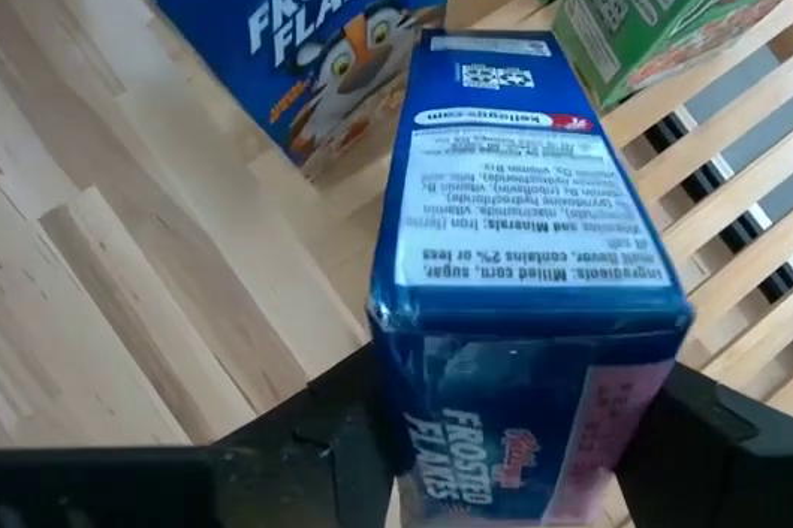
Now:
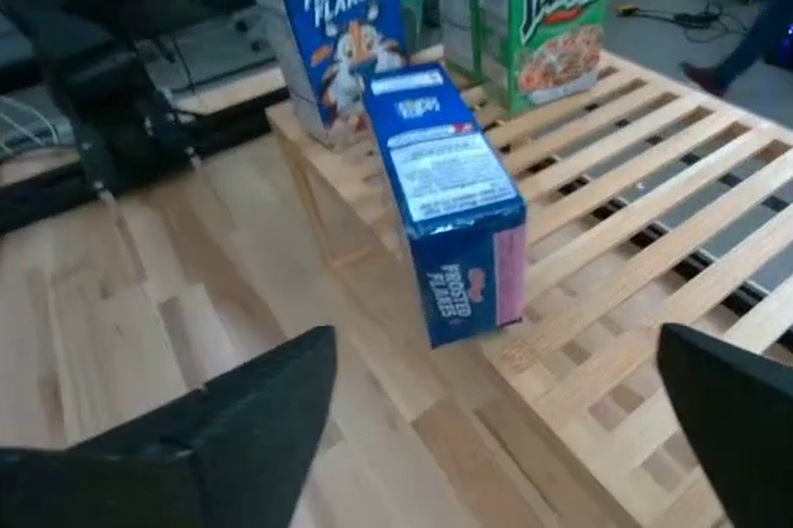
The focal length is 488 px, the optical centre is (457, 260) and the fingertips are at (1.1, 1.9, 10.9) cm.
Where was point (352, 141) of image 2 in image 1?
[338, 153]
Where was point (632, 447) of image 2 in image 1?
out of view
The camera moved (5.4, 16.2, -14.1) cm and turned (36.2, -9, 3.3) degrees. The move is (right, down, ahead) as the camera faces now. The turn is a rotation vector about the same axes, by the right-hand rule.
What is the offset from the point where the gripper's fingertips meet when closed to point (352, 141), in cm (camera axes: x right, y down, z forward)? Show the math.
Match in image 1: (338, 153)
Lens distortion: small
With the camera's turn undone = (338, 153) rotated by (-36.2, 9, -3.3) degrees = (417, 480)
Shift in y = 480 - 141 = 339 px
Pixels from centre = 480 - 260 = 220 px
Depth = (focal length * move down - pixels from centre * move ahead) / shift = (488 * 16.2 - 220 * (-14.1)) / 339 = (7905.6 - (-3102)) / 339 = 11007.6 / 339 = 32.5 cm
Right of the camera = (x - centre x) * depth / focal length = (352 - 457) * 32.5 / 488 = -7.0 cm
Down from the camera = (y - centre y) * depth / focal length = (141 - 260) * 32.5 / 488 = -7.9 cm
Offset = (right, down, depth) - fingertips = (-7.0, -7.9, 32.5) - (1.1, 1.9, 10.9) = (-8.1, -9.8, 21.6) cm
Is that point where the fingertips would close? no
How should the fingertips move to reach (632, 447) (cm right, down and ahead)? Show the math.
Match in image 1: out of view, so can't triangulate
Depth ≈ 17.7 cm
Right of the camera = (x - centre x) * depth / focal length = (632 - 457) * 17.7 / 488 = 6.3 cm
Down from the camera = (y - centre y) * depth / focal length = (447 - 260) * 17.7 / 488 = 6.8 cm
Offset = (right, down, depth) - fingertips = (6.3, 6.8, 17.7) - (1.1, 1.9, 10.9) = (5.2, 4.9, 6.8) cm
Is that point where the fingertips would close? no
